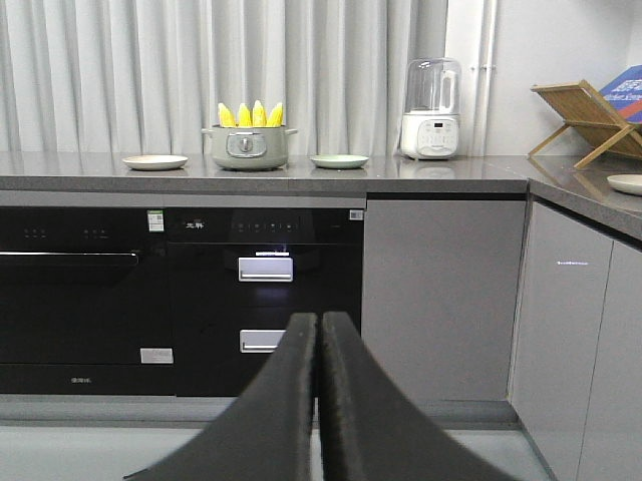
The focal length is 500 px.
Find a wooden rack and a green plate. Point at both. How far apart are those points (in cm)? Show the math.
Wooden rack: pixel (587, 120), depth ≈ 174.4 cm
Green plate: pixel (339, 160), depth ≈ 163.4 cm
Gap across the image ≈ 87.5 cm
Depth gap = 174.4 - 163.4 = 11.0 cm
Distance = √(gap across the image² + depth gap²) = √(87.5² + 11.0²) = 88.2 cm
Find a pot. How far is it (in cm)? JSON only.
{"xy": [248, 148], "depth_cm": 149.2}
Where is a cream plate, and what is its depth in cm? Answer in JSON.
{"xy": [154, 161], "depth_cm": 155.7}
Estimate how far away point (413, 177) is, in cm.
143.5
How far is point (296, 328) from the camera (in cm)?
10.7
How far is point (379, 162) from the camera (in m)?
1.80
